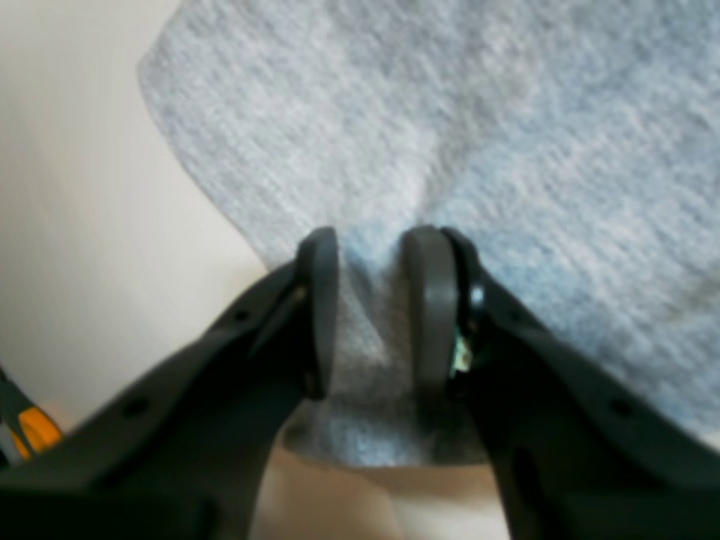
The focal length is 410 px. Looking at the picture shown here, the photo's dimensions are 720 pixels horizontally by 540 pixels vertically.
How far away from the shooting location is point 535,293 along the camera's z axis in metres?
0.100

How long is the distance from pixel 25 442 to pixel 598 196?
44.3cm

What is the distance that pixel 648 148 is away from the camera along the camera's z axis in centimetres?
7.9

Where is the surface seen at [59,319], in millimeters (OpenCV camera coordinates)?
(-167, 28, 235)

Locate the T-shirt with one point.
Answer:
[571,151]

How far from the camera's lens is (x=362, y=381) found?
136 millimetres

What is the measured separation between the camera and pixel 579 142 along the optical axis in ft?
0.280

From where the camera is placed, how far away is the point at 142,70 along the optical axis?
130mm

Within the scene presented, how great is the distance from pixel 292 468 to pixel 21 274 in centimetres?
19.3

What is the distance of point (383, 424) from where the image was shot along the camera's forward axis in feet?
0.441

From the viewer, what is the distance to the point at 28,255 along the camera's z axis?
0.223m

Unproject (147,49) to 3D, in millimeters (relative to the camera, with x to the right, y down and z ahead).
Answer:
(-63, -66, 126)

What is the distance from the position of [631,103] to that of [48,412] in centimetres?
40.3

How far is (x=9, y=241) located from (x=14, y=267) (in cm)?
1.8

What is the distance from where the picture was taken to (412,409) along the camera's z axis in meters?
0.128
